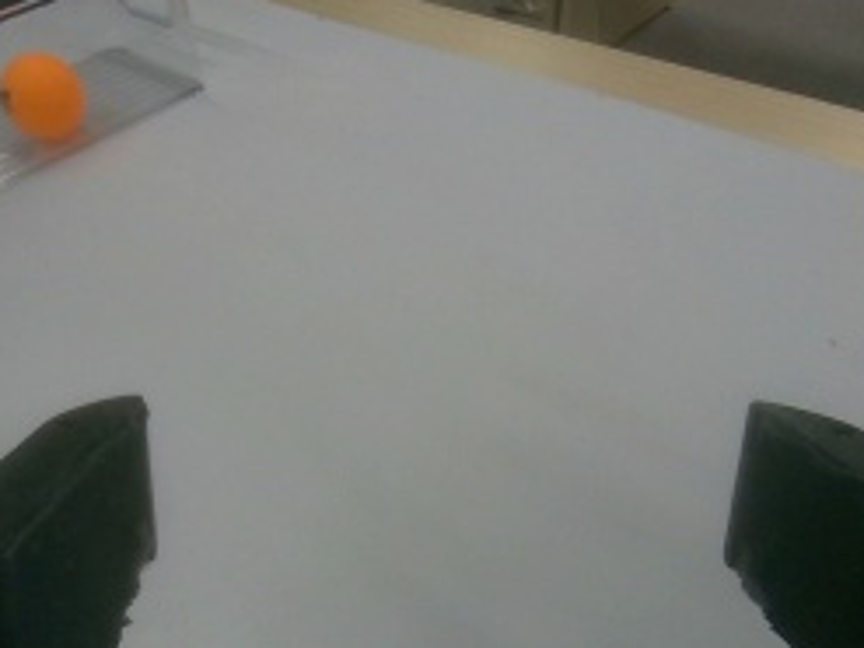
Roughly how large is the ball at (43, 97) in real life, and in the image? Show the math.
Physical size: about 3.8 cm
Opposite edges: (16, 125), (71, 70)
Apparent size = sqrt((71 - 16)^2 + (125 - 70)^2) = 78 px
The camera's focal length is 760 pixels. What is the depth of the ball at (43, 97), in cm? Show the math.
Distance from the camera = focal length * physical size / apparent size = 760 * 3.8 / 78 = 37.0 cm
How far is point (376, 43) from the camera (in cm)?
45.8
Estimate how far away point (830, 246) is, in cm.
29.6
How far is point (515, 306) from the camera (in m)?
0.286
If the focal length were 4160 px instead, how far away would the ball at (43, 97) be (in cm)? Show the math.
Distance from the camera = focal length * physical size / apparent size = 4160 * 3.8 / 78 = 202.7 cm
